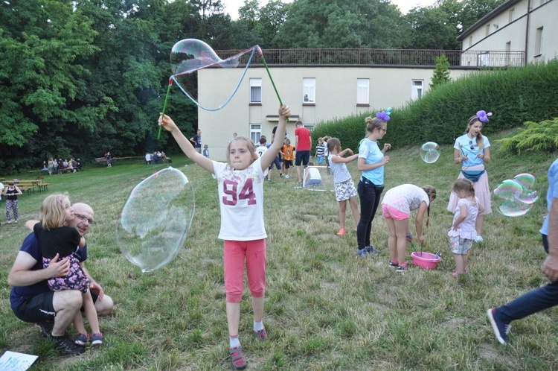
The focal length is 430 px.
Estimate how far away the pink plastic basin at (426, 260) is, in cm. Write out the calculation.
Edges: (410, 254), (441, 259)
Real size: about 39.4 cm
Size in pixels = sqrt((441 - 410)^2 + (259 - 254)^2) = 31 px
Distance from the camera = focal length * real size / size in pixels = 430 * 39.4 / 31 = 546.5 cm
